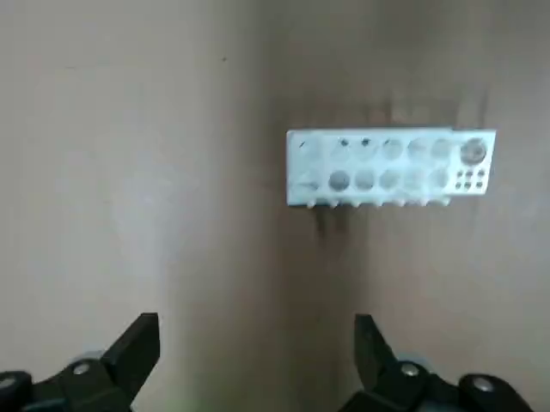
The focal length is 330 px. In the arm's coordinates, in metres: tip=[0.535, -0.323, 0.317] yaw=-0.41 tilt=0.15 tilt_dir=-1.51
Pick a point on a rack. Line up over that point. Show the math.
Rack: pixel (392, 168)
Going straight down, the gripper lands at: (258, 188)
Gap right in the picture ≈ 0.148 m
Gap up in the picture ≈ 0.039 m
Picture right, in the arm's axes = (cos(yaw), sin(yaw)) = (cos(-0.41), sin(-0.41)) = (0.917, -0.399)
Picture up, in the arm's axes = (-sin(yaw), cos(yaw)) = (0.399, 0.917)
Move = gap right × picture right + gap up × picture up = 0.148 × (0.917, -0.399) + 0.039 × (0.399, 0.917) = (0.151, -0.023) m
Goal = tip + move = (0.535, -0.323) + (0.151, -0.023) = (0.686, -0.346) m
Length of the move = √(0.151² + (-0.023)²) = 0.153 m
Lined up before moving (within 0.02 m)? 0.153 ≥ 0.02, so no
